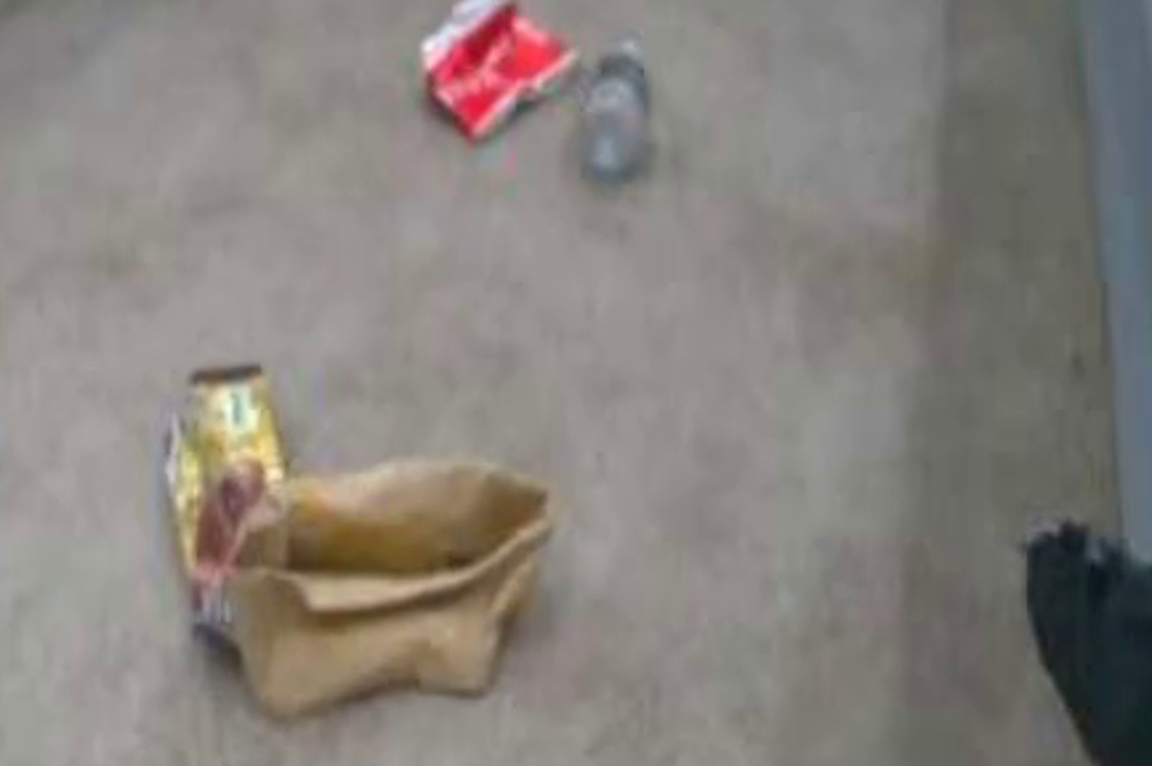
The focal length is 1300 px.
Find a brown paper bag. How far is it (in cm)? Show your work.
Pixel: (384, 575)
Edge pixels: (228, 602), (535, 565)
Apparent size = √((535 - 228)² + (602 - 565)²) = 309 px
Real size ≈ 16.8 cm
Depth = focal length × real size / apparent size = 1300 × 16.8 / 309 = 70.7 cm
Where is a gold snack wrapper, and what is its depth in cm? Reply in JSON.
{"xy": [224, 434], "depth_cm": 83.7}
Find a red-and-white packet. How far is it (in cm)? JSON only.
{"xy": [490, 57], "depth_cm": 120.3}
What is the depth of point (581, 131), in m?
1.079
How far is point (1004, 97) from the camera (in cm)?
117.3
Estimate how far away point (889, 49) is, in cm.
125.7
